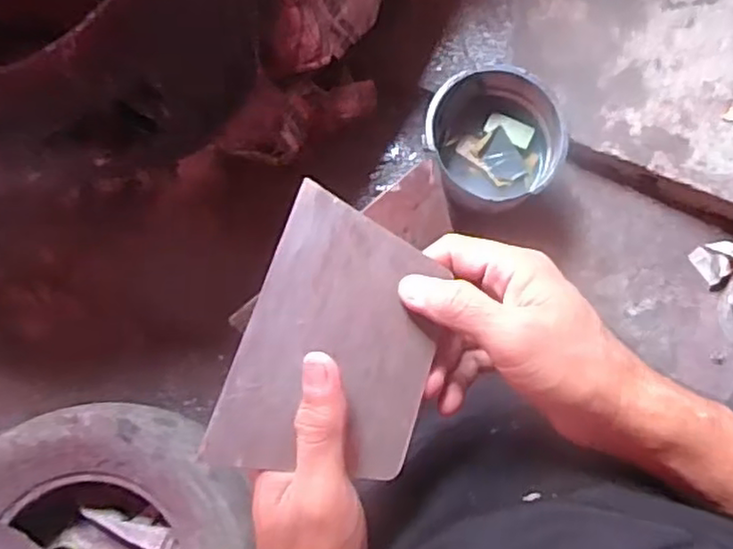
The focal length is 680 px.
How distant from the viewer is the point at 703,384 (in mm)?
1238

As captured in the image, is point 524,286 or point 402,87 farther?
point 402,87

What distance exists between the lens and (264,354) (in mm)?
343

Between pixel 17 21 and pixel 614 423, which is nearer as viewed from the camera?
pixel 614 423

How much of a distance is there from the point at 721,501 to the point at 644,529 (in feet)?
0.181

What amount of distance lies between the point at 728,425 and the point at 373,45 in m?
1.367

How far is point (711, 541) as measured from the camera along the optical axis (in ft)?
0.974

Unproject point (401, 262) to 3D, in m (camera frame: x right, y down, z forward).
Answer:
(0.020, -0.007, 0.370)

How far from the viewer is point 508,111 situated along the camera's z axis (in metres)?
1.327

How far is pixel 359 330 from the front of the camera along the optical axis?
0.361 meters

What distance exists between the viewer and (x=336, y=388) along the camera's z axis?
1.081 feet

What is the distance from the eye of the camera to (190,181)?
1.496 m

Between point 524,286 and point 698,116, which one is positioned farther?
point 698,116

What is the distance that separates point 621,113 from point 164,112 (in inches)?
34.94

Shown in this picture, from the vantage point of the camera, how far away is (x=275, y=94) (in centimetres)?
155.3

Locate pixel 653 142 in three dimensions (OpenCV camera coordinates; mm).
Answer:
(595, -273, 1344)

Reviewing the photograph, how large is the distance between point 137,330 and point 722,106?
1304 mm

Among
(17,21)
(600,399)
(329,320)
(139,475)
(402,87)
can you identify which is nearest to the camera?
(600,399)

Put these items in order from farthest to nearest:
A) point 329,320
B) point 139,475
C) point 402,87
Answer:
point 402,87
point 139,475
point 329,320

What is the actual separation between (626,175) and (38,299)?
1.231 m

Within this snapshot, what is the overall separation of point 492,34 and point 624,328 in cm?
70.3

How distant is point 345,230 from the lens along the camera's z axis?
366mm

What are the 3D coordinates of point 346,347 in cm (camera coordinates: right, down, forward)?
(-0.9, 3.7, 35.7)
